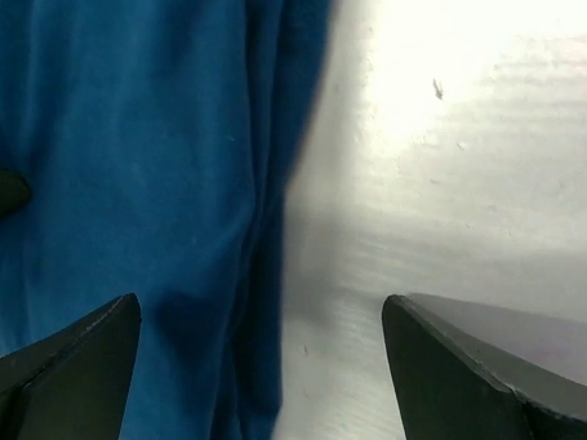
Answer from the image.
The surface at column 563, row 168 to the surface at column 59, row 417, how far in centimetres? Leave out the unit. 12.0
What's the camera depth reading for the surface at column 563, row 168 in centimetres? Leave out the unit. 12.0
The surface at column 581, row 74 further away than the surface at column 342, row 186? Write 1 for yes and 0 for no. 0
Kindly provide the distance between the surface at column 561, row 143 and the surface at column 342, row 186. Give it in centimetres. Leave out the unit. 5.8
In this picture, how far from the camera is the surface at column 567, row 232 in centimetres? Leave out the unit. 12.2
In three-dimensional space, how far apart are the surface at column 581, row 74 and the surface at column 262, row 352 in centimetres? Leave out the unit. 12.3
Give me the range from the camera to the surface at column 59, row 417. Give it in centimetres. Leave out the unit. 8.9
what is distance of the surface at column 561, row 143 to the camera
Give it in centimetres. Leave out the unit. 12.0
